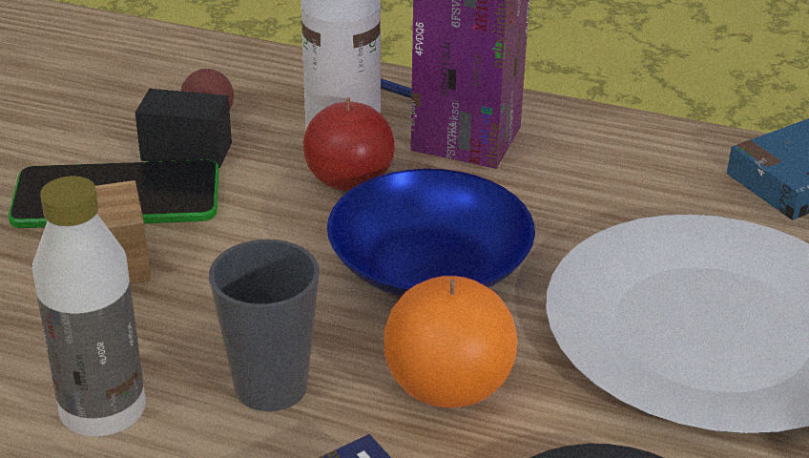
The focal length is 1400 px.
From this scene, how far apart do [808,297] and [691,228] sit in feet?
0.32

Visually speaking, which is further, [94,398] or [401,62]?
[401,62]

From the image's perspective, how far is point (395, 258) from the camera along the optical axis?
984mm

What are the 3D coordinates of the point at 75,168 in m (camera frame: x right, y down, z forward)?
(-0.250, -0.046, 1.064)

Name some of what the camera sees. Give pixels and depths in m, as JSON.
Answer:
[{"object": "bowl", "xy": [429, 229], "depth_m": 1.012}, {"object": "cup", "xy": [266, 329], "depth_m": 0.815}]

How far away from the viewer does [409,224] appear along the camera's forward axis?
3.328 feet

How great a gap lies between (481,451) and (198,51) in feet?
1.76

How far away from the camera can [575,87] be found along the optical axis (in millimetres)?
2514

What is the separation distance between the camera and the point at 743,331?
92.4 centimetres

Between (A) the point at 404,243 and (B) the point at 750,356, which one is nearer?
(B) the point at 750,356

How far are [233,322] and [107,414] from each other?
3.84 inches

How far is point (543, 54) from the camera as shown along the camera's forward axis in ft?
8.56

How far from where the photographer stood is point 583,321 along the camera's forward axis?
0.92 metres

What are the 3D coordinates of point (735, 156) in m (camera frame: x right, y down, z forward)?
(0.252, -0.055, 1.066)

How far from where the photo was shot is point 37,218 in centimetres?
101.1

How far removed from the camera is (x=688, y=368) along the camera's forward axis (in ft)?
2.93

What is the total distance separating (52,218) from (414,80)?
376 mm

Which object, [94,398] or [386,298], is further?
[386,298]
